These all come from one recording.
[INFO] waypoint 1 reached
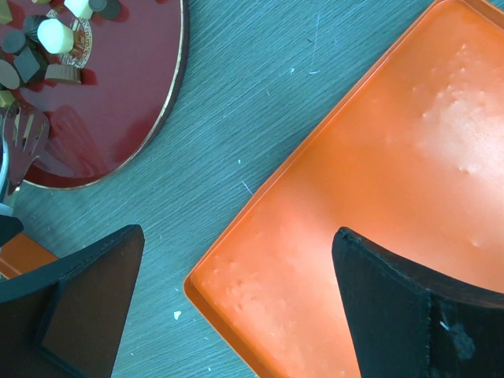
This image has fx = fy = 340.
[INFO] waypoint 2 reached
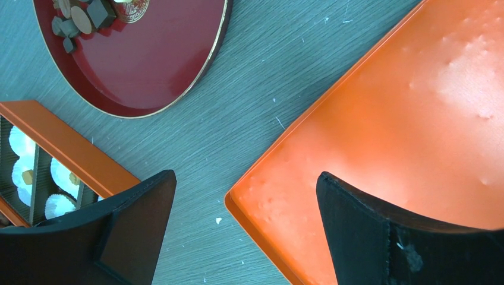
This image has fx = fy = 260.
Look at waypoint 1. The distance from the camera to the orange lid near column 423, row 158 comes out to 25.5 cm.
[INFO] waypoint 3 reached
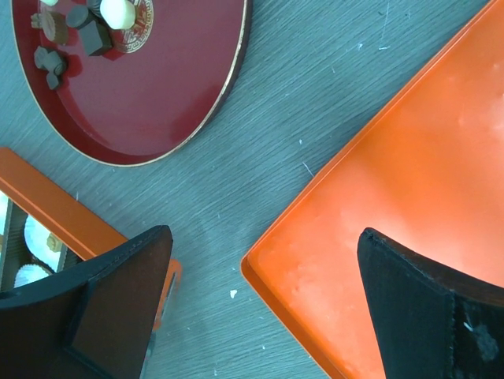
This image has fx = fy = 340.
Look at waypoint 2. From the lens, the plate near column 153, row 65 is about 31.5 cm away.
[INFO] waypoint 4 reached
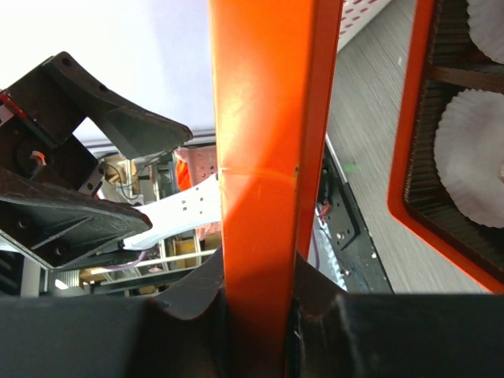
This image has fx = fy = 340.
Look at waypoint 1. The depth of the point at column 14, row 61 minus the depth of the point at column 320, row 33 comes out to 7.5 cm.
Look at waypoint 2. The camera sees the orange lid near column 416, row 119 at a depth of 21.8 cm.
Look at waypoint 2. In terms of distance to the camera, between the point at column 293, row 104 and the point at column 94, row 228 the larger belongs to the point at column 293, row 104.
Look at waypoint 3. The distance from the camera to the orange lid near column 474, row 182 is 23.6 cm.
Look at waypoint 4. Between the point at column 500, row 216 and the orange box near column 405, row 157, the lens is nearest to the point at column 500, row 216.
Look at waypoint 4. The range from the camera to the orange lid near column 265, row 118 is 5.5 cm.
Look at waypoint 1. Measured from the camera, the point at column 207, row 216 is 31.8 cm away.
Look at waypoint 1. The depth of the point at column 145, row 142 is 29.8 cm.
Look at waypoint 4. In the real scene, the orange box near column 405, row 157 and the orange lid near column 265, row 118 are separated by 22.7 cm, point to point.
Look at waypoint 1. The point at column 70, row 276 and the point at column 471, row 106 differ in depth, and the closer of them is the point at column 70, row 276.
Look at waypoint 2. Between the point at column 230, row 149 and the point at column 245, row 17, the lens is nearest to the point at column 245, row 17.
